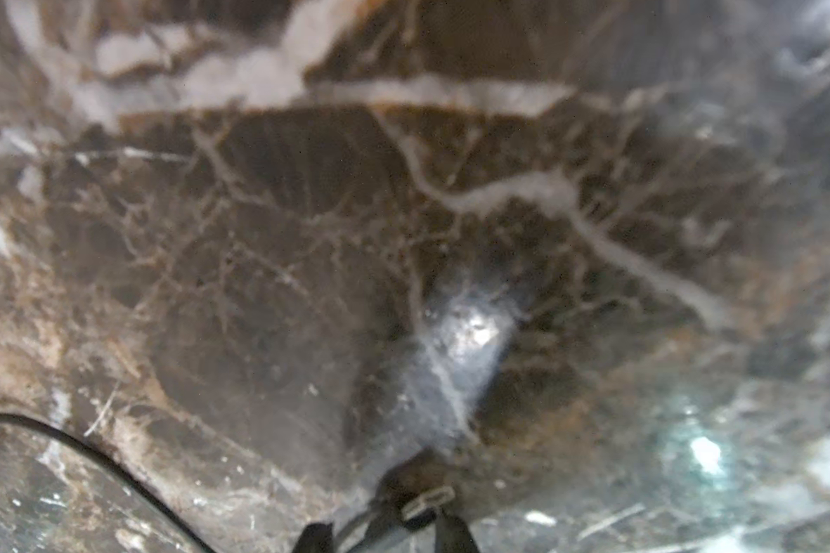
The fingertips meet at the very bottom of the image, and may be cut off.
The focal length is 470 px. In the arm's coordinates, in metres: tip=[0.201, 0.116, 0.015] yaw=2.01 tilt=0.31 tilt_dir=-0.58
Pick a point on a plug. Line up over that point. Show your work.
Plug: at (428, 499)
Going straight down, the gripper lands at: (393, 517)
Offset right in the picture ~ 0.007 m
Offset up in the picture ~ 0.006 m
Picture right, in the arm's axes = (cos(yaw), sin(yaw)) = (cos(2.01), sin(2.01)) = (-0.425, 0.905)
Picture up, in the arm's axes = (-sin(yaw), cos(yaw)) = (-0.905, -0.425)
Move = offset right * picture right + offset up * picture up = 0.007 * (-0.425, 0.905) + 0.006 * (-0.905, -0.425) = (-0.008, 0.004) m
New position = tip + move = (0.201, 0.116) + (-0.008, 0.004) = (0.193, 0.120) m
Distance to move = sqrt((-0.008)**2 + 0.004**2) = 0.009 m
Lined up before moving (within 0.02 m)? 0.009 < 0.02, so yes
